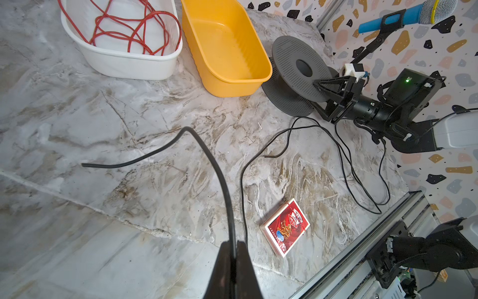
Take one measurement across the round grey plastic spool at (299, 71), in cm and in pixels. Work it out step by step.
Physical size ≈ 19.9 cm
Edges: (289, 114), (307, 44)
Size in pixels = √((307 - 289)² + (114 - 44)²) = 72 px
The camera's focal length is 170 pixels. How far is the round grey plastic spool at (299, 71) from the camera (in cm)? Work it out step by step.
Depth = focal length · physical size / size in pixels = 170 · 19.9 / 72 = 47.0 cm
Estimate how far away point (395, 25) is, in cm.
42.4
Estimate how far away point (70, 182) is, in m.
0.228
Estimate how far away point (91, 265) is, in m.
0.210
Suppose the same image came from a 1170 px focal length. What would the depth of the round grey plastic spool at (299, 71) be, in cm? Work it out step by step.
Depth = focal length · physical size / size in pixels = 1170 · 19.9 / 72 = 323.4 cm
